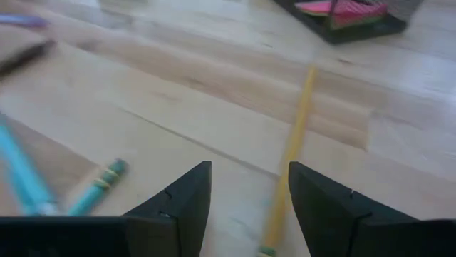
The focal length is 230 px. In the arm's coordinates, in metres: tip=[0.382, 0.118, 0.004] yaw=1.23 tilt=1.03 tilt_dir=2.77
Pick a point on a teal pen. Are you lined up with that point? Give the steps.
Teal pen: pixel (102, 184)
Where the gripper would land if lowered straight down: (245, 193)
Error right in the image ≈ -0.080 m
Error up in the image ≈ 0.002 m
Image right, in the arm's axes = (cos(yaw), sin(yaw)) = (cos(1.23), sin(1.23)) = (0.334, 0.942)
Image up, in the arm's axes = (-sin(yaw), cos(yaw)) = (-0.942, 0.334)
Move = error right * image right + error up * image up = -0.080 * (0.334, 0.942) + 0.002 * (-0.942, 0.334) = (-0.029, -0.075) m
Goal = tip + move = (0.382, 0.118) + (-0.029, -0.075) = (0.353, 0.043) m
Length of the move = sqrt((-0.029)^2 + (-0.075)^2) = 0.080 m
Lined up (within 0.02 m)? 0.080 >= 0.02, so no
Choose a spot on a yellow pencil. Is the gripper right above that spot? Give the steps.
Yellow pencil: pixel (273, 228)
Where the gripper would land if lowered straight down: (245, 193)
Error right in the image ≈ 0.014 m
Error up in the image ≈ -0.019 m
Image right, in the arm's axes = (cos(yaw), sin(yaw)) = (cos(1.23), sin(1.23)) = (0.334, 0.942)
Image up, in the arm's axes = (-sin(yaw), cos(yaw)) = (-0.942, 0.334)
Move = error right * image right + error up * image up = 0.014 * (0.334, 0.942) + (-0.019) * (-0.942, 0.334) = (0.023, 0.007) m
Goal = tip + move = (0.382, 0.118) + (0.023, 0.007) = (0.405, 0.125) m
Length of the move = sqrt(0.023^2 + 0.007^2) = 0.024 m
Lined up (within 0.02 m)? 0.024 >= 0.02, so no
